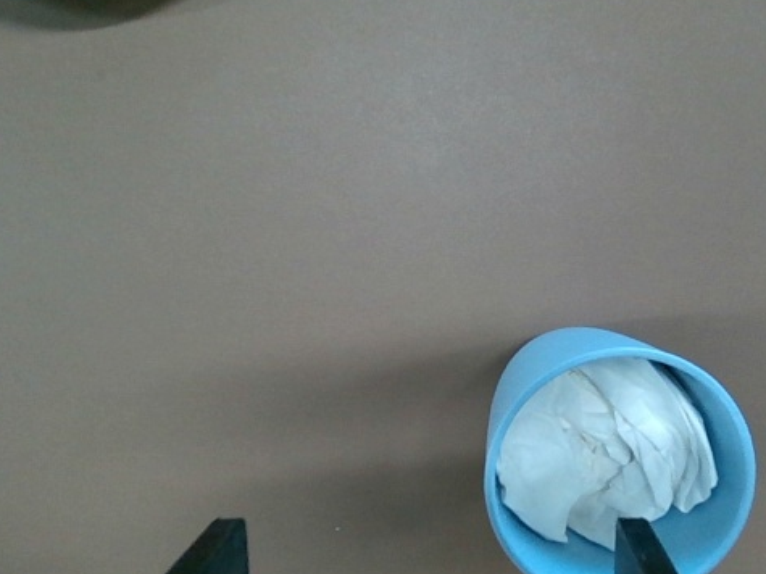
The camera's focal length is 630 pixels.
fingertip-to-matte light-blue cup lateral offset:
right: 0.043 metres
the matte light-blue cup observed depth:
0.196 metres
